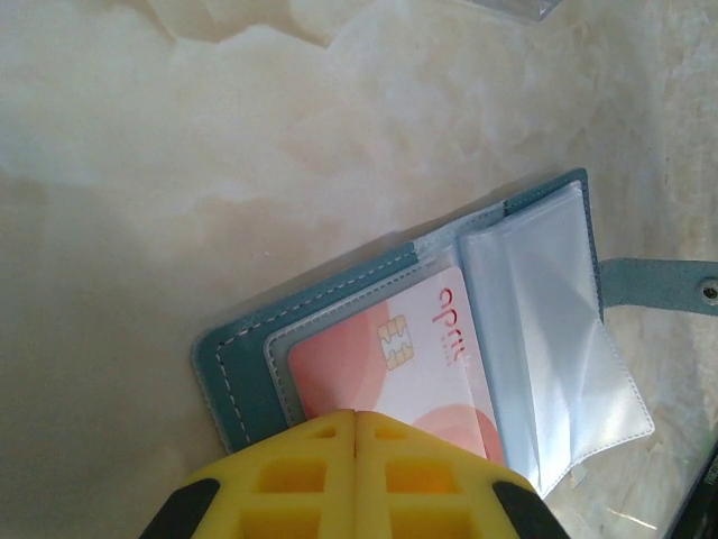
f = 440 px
What is the distance between the camera and the spot at (543, 264)?
A: 10.7 in
B: 20.2 in
C: 3.0 in
D: 5.6 in
D
Measure the straight-line distance from the spot at (201, 475) to the spot at (405, 442).
A: 0.9 in
B: 1.9 in
C: 0.6 in
D: 1.3 in
D
Tell me which of the spot at (269, 162) and the spot at (60, 56) is more distant from the lens.
A: the spot at (60, 56)
B: the spot at (269, 162)
B
depth check: the spot at (201, 475) vs the spot at (249, 88), which is farther
A: the spot at (201, 475)
B: the spot at (249, 88)
B
Next: the spot at (489, 55) or the spot at (405, 442), which is closer to the camera?
A: the spot at (405, 442)
B: the spot at (489, 55)
A
